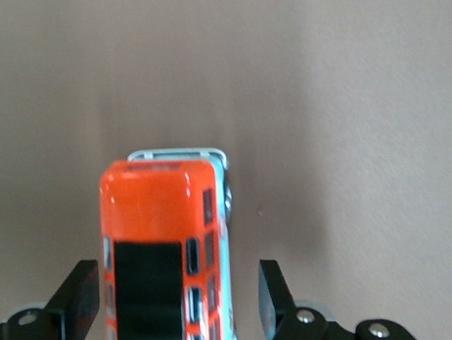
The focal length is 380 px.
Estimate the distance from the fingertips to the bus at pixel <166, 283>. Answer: 31 millimeters.
